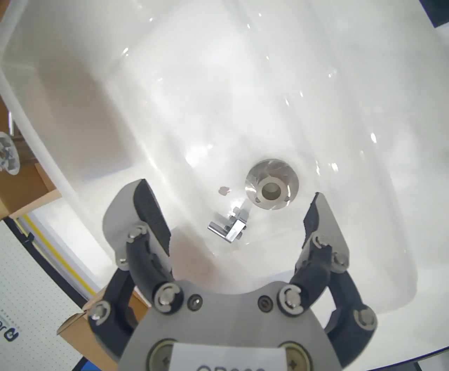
### The round flanged metal hub seen at (272, 184) width?
[a] 0.054 m [b] 0.027 m [c] 0.014 m [d] 0.007 m
[a]

### how far away is the round flanged metal hub seen at (272, 184) from the camera in this shot
[a] 0.351 m [b] 0.174 m
[b]

